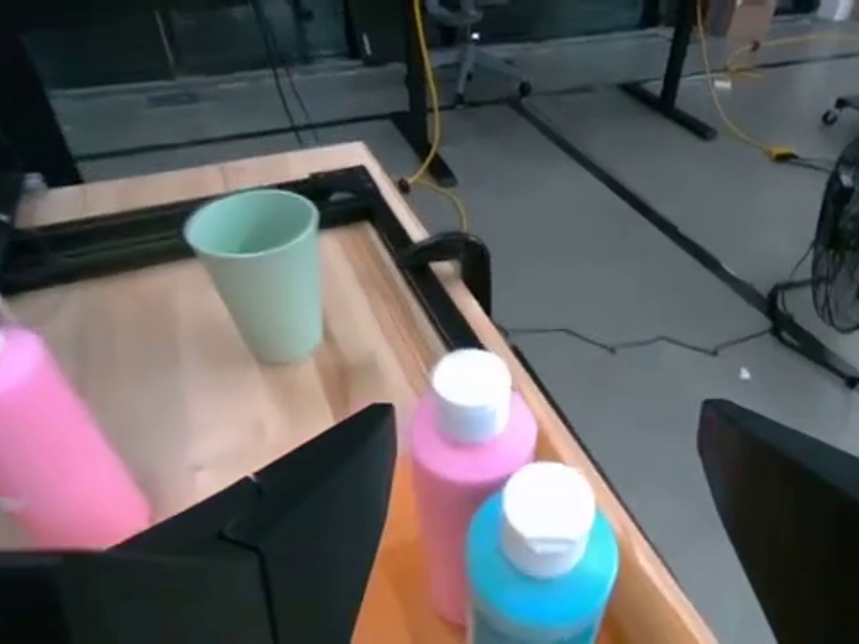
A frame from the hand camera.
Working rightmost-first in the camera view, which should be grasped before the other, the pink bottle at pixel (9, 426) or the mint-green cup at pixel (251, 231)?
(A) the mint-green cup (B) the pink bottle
(A) the mint-green cup
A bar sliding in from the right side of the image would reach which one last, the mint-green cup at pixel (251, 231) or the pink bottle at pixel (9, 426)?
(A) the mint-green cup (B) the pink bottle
(B) the pink bottle
